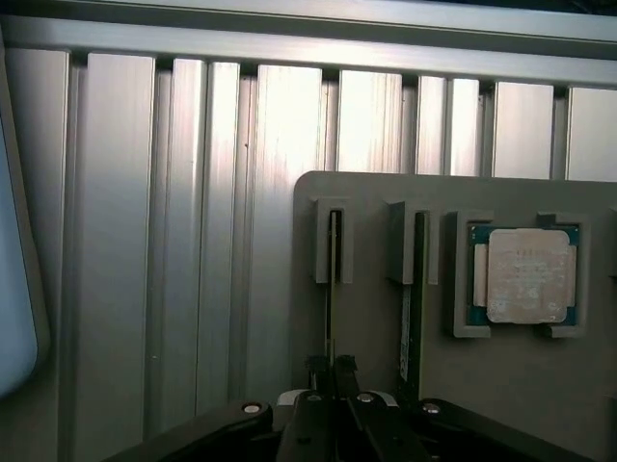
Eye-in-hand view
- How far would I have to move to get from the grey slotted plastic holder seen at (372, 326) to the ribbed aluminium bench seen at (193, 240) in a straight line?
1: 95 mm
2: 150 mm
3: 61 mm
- 1
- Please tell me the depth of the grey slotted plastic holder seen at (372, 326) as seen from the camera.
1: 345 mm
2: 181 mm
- 2
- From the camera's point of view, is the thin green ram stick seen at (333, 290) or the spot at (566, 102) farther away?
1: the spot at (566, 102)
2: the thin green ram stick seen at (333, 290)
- 1
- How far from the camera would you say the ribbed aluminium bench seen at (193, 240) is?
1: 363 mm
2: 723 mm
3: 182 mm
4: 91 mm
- 3
